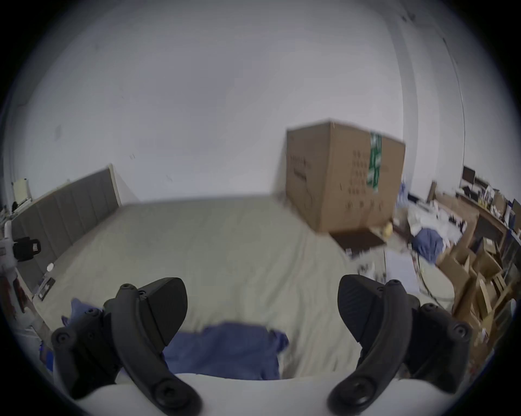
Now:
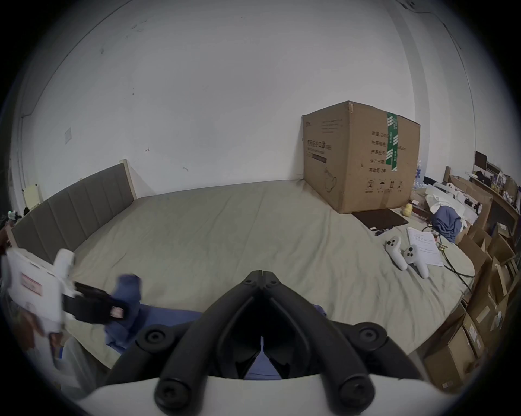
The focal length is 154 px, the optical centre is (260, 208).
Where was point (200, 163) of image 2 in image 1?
[183, 174]
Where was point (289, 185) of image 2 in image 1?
[270, 200]
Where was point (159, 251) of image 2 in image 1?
[138, 267]
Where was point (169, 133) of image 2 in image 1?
[154, 142]
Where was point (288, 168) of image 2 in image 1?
[271, 180]
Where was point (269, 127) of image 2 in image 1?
[253, 141]
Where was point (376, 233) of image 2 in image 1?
[351, 256]
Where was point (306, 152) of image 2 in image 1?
[289, 166]
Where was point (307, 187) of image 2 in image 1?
[287, 203]
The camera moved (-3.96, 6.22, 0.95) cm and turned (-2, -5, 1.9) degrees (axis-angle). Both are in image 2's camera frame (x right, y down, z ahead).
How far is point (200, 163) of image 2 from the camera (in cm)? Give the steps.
Match in image 1: (183, 174)
Lens distortion: too large to triangulate
Depth by eye ≈ 109.7 cm
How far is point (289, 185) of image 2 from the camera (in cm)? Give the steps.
Match in image 1: (270, 200)
Lens distortion: small
Corrected for the turn = (270, 200) rotated by (2, 5, -1.9) degrees = (283, 194)
Parallax in y = 194 - 185 = 9 px, too small to triangulate
Depth by eye ≈ 103.4 cm
